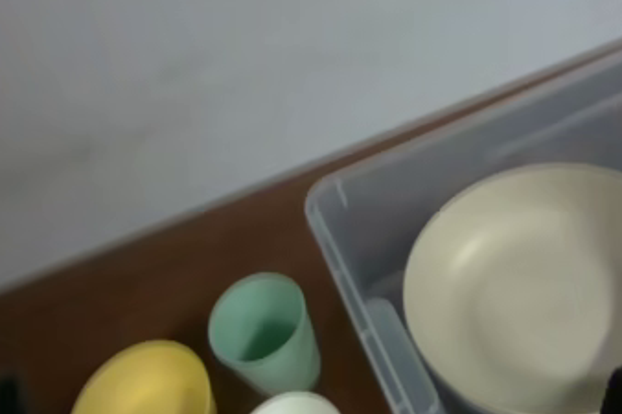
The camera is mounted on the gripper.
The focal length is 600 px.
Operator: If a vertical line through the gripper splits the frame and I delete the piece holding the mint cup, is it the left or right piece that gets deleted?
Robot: Left.
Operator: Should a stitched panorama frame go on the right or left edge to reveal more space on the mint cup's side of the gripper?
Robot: Left.
